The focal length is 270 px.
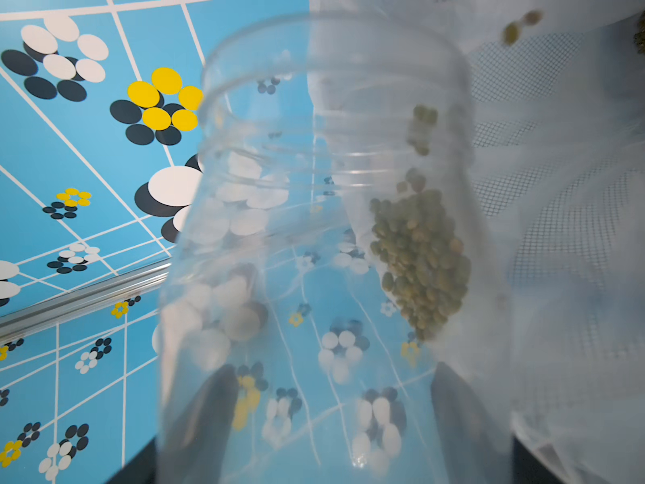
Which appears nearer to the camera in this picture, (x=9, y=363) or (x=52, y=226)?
(x=52, y=226)

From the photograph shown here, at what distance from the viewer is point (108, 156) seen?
392 mm

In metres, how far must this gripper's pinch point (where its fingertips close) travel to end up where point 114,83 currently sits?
0.41

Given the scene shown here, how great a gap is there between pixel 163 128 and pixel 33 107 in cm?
13.0

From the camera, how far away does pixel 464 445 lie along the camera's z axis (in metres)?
0.07

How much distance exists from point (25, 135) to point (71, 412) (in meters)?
0.43

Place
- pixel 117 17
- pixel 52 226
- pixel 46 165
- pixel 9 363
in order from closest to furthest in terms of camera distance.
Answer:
pixel 117 17, pixel 46 165, pixel 52 226, pixel 9 363

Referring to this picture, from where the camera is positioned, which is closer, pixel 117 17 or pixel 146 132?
pixel 117 17

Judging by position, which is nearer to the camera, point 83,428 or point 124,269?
point 83,428

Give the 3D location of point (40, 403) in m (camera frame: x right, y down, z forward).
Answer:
(-0.488, 0.260, 0.497)

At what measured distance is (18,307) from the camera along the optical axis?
1.804 feet

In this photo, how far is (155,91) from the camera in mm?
350

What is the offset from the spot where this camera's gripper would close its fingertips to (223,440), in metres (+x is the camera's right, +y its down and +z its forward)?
(-0.037, 0.019, 0.001)

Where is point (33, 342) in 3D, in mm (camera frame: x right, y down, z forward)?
(-555, 179, 546)

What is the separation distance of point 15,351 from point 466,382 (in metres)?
0.77

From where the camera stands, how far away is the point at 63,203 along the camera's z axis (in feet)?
1.38

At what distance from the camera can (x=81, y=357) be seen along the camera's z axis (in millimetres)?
530

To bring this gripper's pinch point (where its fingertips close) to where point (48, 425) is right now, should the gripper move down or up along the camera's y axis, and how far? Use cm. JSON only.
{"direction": "down", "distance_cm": 24.1}

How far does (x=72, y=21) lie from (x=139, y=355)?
1.619 feet

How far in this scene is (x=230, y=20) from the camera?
321 mm

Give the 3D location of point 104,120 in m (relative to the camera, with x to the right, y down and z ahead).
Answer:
(-0.284, -0.149, 0.353)

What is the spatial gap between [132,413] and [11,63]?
49.5 centimetres

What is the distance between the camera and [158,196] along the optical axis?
481 mm

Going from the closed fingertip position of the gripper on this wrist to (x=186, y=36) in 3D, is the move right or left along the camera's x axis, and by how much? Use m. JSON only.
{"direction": "left", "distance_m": 0.166}

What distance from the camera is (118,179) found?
427 mm

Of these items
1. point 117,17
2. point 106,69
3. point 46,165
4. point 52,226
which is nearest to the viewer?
point 117,17

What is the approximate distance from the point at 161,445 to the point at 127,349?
0.59m
